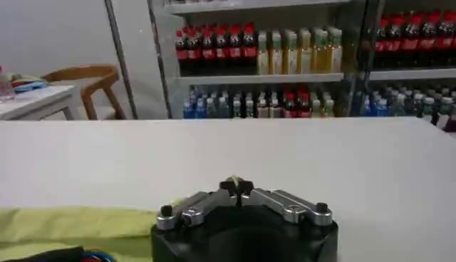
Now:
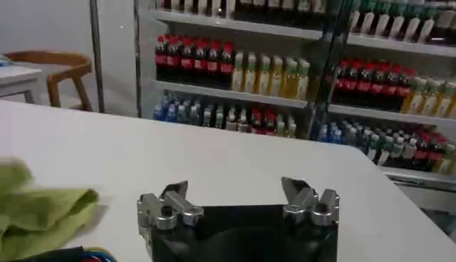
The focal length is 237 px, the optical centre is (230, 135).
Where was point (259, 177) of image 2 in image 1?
[311, 168]
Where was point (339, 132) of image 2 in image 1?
[384, 101]
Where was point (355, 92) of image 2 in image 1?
[400, 53]
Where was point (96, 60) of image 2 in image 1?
[121, 64]
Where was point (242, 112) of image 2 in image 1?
[273, 95]
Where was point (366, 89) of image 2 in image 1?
[413, 47]
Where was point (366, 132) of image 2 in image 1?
[417, 96]
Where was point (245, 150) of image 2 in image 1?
[288, 138]
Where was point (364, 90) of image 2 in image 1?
[411, 48]
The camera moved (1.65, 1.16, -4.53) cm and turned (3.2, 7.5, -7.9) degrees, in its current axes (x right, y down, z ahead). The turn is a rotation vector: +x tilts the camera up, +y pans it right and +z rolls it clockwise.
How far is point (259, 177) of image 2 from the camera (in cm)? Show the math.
Same point in image 1: (311, 168)
Lens distortion: small
Corrected for the turn = (311, 168) rotated by (-3.2, -7.5, 7.9) degrees = (272, 189)
Disparity in x = 272 - 259 = 13 px
Pixels from centre = 272 - 230 = 42 px
Depth = (focal length × move right - pixels from centre × move ahead) / disparity = (237 × 1.65 - 42 × (-4.53)) / 13 = (391.05 - (-190.26)) / 13 = 581.31 / 13 = 44.7 cm
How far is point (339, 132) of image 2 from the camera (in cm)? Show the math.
Same point in image 1: (384, 101)
Lens distortion: small
Corrected for the turn = (384, 101) rotated by (-3.2, -7.5, 7.9) degrees = (345, 134)
Disparity in x = 345 - 339 = 6 px, too small to triangulate
Depth ≈ 136.5 cm
